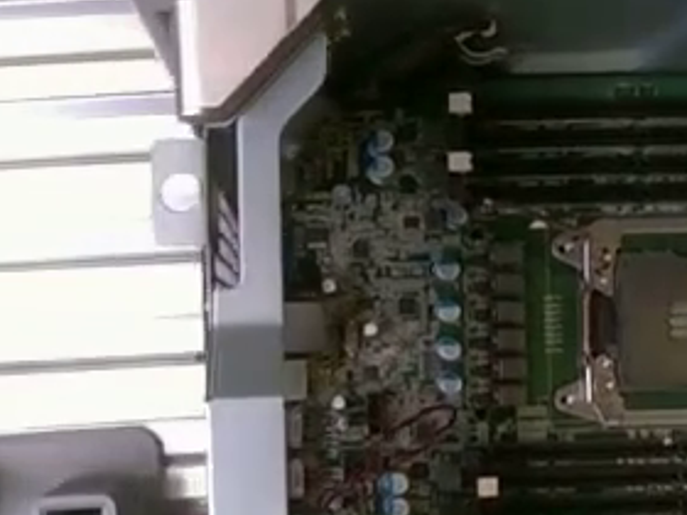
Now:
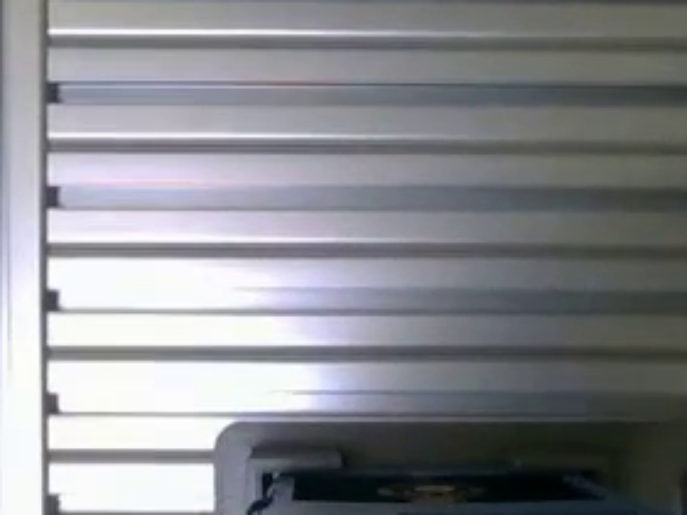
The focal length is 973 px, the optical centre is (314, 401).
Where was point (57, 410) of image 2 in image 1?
out of view
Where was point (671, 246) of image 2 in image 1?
[33, 259]
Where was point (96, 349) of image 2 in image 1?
out of view
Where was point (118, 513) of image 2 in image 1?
out of view
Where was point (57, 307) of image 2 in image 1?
out of view
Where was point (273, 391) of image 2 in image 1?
out of view
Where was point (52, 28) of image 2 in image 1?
out of view
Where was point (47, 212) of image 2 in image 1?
out of view
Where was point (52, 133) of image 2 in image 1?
out of view
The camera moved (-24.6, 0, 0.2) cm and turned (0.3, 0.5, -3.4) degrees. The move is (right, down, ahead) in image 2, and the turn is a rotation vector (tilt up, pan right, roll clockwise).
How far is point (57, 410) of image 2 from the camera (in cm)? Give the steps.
In image 1: out of view, so can't triangulate
Estimated depth ≈ 37.5 cm
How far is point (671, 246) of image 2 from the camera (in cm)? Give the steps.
In image 1: (33, 259)
Lens distortion: small
Without the rotation = (33, 259) rotated by (-0.3, -0.5, 3.4) degrees = (33, 247)
Shift in x = 33 - 671 = -638 px
Pixels from centre = 33 - 314 = -281 px
Depth = (focal length * move right - pixels from centre * move ahead) / shift = (973 * (-24.6) - (-281) * 0.2) / (-638) = (-23935.8 - (-56.2)) / (-638) = -23879.6 / (-638) = 37.4 cm
